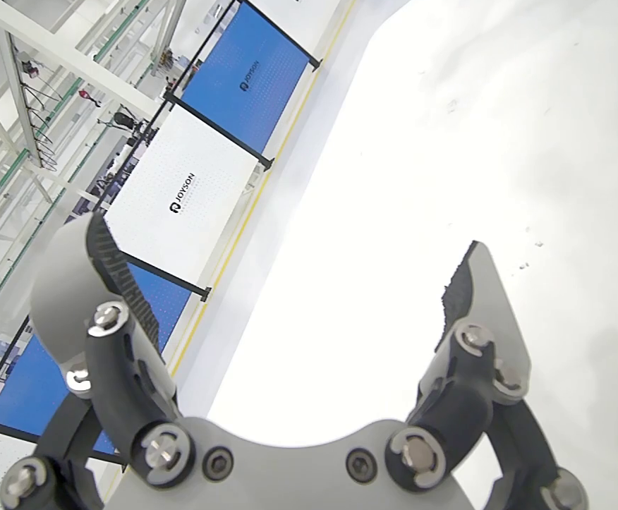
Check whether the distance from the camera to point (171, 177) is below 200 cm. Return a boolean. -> false
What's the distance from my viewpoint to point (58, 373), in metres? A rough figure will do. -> Point (58, 373) is at a depth of 2.30 m.
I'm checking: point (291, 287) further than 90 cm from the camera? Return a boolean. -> false
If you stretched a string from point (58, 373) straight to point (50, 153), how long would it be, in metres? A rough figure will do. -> The Euclidean distance from point (58, 373) to point (50, 153) measures 3.65 m.
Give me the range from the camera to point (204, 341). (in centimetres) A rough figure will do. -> The depth of point (204, 341) is 254 cm.
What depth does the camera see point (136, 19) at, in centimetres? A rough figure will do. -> From where the picture was taken, point (136, 19) is about 455 cm away.
